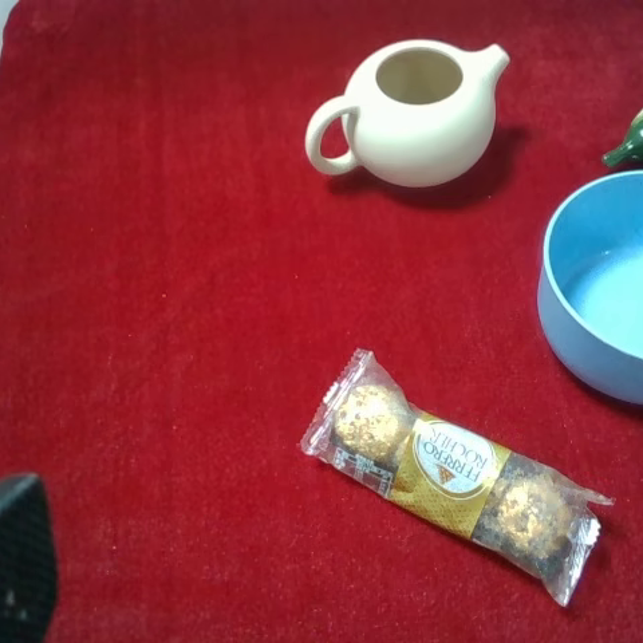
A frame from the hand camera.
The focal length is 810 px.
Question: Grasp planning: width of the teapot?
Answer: ~0.099 metres

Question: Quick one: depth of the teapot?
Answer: ~0.437 metres

